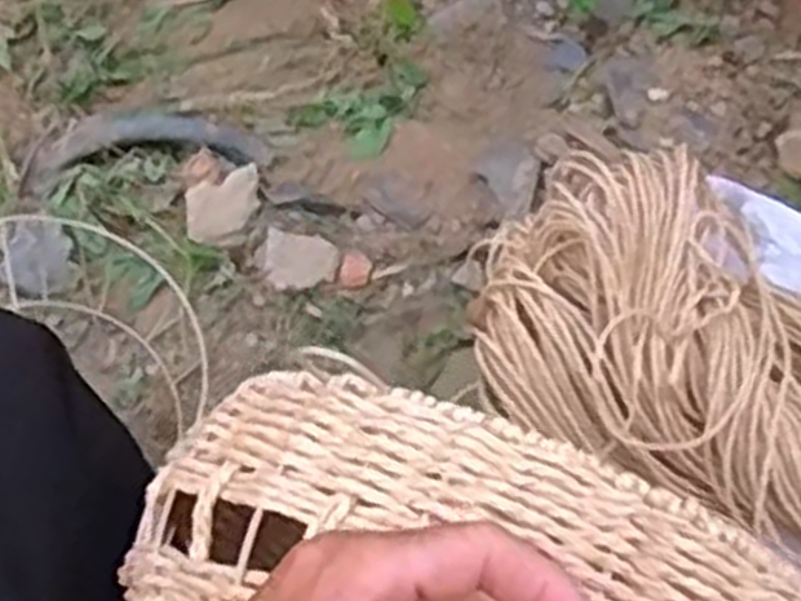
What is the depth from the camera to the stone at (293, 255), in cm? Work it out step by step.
Opposite edges: (256, 259), (340, 259)
True size parallel to the image plane ~ 7.8 cm
Apparent size = 340 - 256 = 84 px
Focal length ~ 1130 px
Distance from the camera = focal length * true size / apparent size = 1130 * 7.8 / 84 = 104.9 cm
